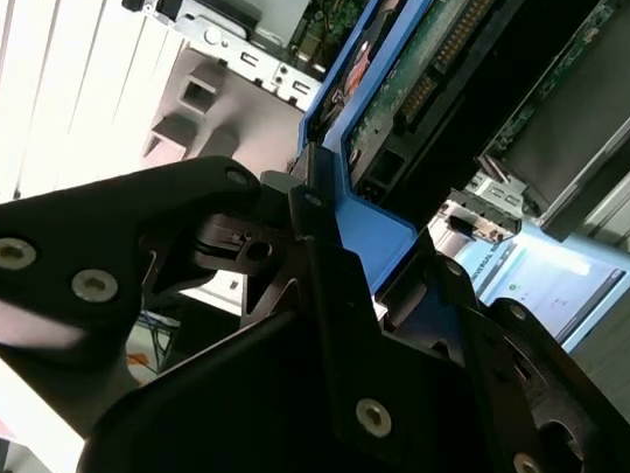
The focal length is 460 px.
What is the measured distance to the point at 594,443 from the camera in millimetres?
91

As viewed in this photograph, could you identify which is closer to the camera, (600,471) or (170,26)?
(600,471)

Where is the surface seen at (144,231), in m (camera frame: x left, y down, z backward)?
(0.031, -0.001, -0.084)

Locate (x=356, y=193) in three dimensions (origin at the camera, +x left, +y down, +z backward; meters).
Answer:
(-0.012, -0.013, -0.138)

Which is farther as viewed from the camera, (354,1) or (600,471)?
(354,1)

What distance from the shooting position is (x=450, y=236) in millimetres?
559

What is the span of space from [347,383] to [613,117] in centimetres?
36.1

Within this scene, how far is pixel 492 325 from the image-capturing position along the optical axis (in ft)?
0.33

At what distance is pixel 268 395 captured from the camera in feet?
0.23

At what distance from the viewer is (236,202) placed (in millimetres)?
104

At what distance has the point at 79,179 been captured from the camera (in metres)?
0.54

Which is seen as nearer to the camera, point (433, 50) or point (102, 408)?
point (102, 408)

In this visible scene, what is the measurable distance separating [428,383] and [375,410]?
1.9 cm

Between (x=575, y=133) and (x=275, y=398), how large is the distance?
1.291ft

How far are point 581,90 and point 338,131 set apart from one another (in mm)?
340

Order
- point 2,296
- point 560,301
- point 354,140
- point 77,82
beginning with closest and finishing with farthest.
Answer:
point 2,296 → point 354,140 → point 77,82 → point 560,301

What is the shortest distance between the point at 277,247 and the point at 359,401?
0.05 meters

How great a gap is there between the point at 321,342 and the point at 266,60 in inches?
10.10

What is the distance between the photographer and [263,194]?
11.6cm

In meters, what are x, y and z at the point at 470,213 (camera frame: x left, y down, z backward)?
(-0.134, -0.020, -0.393)

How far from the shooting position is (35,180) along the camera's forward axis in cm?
53.9

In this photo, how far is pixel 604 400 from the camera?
0.10 m

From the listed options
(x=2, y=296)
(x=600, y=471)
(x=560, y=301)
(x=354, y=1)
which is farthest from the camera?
(x=560, y=301)
